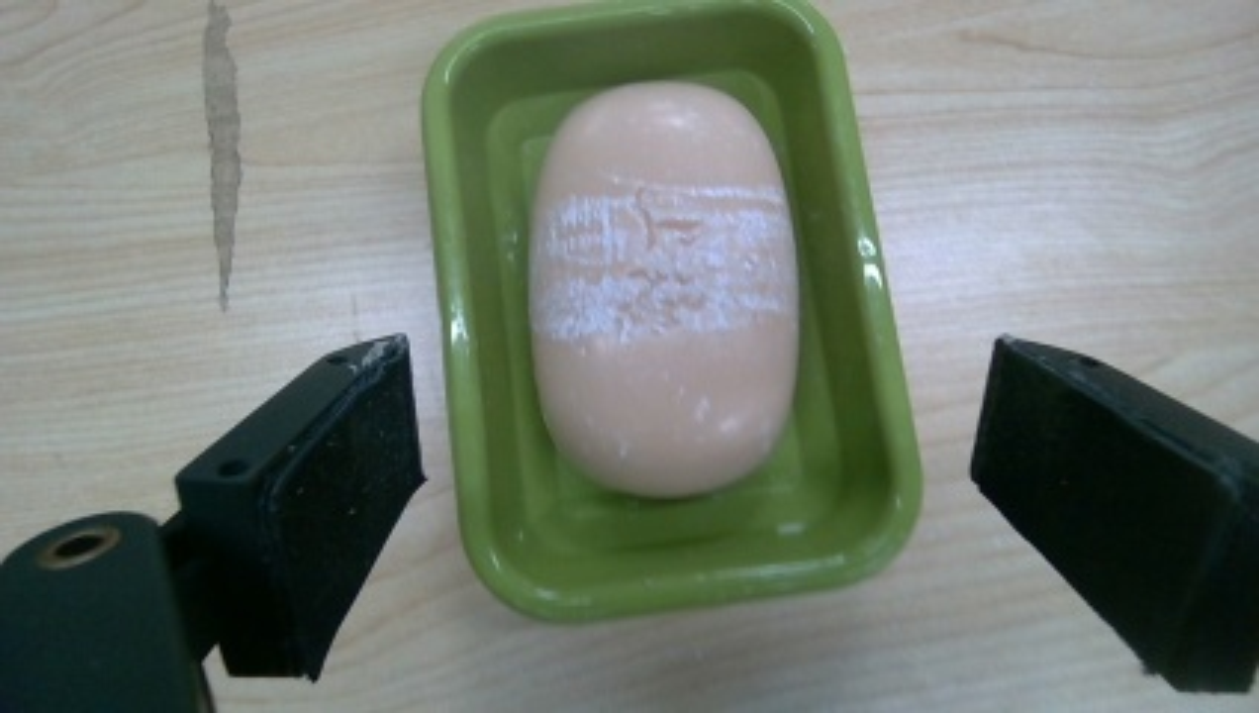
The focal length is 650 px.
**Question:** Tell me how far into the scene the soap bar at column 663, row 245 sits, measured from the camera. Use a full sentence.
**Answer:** As far as I can tell, the soap bar at column 663, row 245 is 13.0 centimetres from the camera.

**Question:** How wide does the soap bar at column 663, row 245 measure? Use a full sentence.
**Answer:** The breadth of the soap bar at column 663, row 245 is about 5.5 centimetres.

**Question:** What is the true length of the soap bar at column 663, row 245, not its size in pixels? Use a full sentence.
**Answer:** Tip to tip, the soap bar at column 663, row 245 measures about 8.7 centimetres.

